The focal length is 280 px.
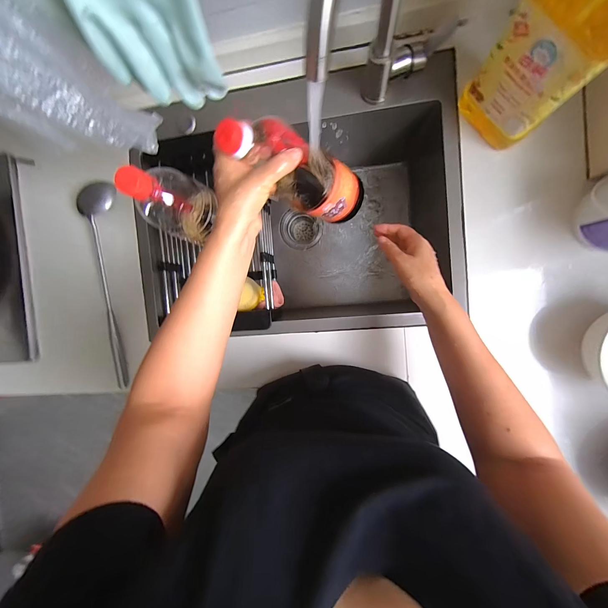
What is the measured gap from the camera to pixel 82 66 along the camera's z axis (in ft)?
0.822

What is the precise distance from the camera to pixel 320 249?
2.246 feet

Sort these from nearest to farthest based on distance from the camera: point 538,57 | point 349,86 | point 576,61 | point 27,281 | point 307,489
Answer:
1. point 307,489
2. point 576,61
3. point 538,57
4. point 349,86
5. point 27,281

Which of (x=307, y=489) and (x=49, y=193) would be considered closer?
(x=307, y=489)

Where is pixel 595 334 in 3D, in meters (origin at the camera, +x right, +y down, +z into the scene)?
(0.408, 0.042, 0.386)

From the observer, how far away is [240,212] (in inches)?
11.81

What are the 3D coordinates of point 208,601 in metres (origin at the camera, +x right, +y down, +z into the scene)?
(-0.049, 0.152, 0.141)

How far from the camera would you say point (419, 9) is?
0.428 meters

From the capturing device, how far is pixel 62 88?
0.261m

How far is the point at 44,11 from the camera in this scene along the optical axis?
0.209 metres

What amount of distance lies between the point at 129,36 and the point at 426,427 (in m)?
0.518

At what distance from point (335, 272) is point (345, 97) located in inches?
13.77

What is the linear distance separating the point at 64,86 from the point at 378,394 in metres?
0.479

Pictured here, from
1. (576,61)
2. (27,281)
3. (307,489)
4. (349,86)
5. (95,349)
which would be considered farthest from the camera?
(95,349)

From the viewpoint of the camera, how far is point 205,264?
30.0cm

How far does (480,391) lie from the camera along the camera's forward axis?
1.020ft

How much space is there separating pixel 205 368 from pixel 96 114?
0.942 feet

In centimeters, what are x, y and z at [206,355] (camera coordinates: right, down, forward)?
(-10.7, 5.6, 30.0)

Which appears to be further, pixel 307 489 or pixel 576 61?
pixel 576 61

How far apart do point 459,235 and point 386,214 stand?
236 mm

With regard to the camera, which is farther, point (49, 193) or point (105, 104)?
point (49, 193)

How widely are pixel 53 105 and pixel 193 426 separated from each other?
33.7 centimetres

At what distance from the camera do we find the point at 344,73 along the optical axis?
46.9 cm
